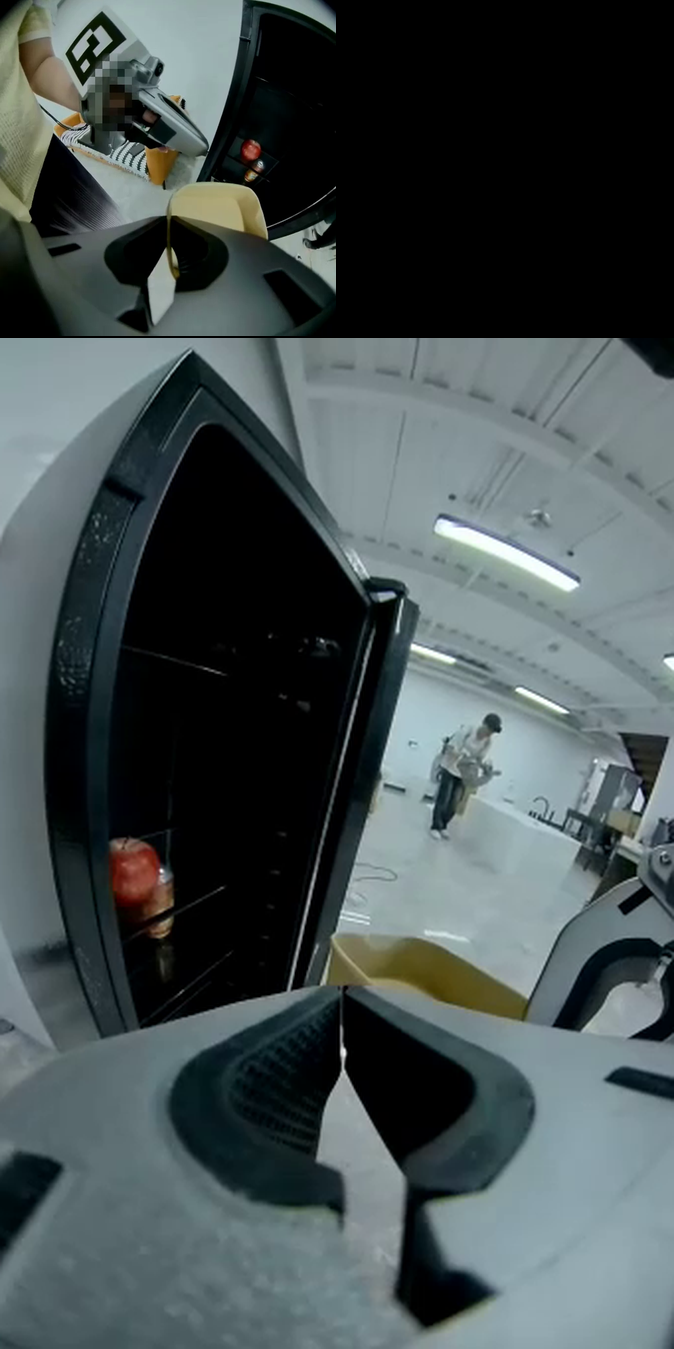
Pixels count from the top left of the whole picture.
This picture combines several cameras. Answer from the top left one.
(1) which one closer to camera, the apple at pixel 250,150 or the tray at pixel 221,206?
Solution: It looks like the tray is nearer.
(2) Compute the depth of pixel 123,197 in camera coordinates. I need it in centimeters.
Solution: Roughly 84.4 centimeters from the viewpoint.
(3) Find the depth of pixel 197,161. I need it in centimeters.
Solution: About 113.4 centimeters.
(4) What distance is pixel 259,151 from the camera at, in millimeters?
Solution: Maybe 279 millimeters.
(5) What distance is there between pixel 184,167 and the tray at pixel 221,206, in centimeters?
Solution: roughly 92.3 centimeters
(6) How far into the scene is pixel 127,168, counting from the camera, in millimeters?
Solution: That's 670 millimeters.
